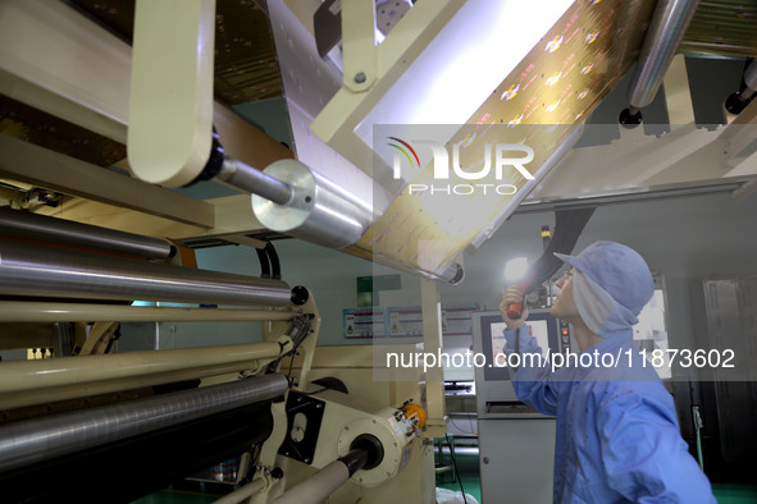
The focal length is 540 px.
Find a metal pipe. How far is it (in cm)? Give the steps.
Location: (254, 181)
Edge pixels: (220, 166), (291, 197)
Size in pixels = √((291 - 220)² + (197 - 166)²) = 77 px
True size ≈ 15.0 cm
Distance = focal length · true size / size in pixels = 540 · 15.0 / 77 = 105.2 cm
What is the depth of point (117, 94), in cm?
124.0
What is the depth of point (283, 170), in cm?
116.6
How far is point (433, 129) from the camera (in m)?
1.493
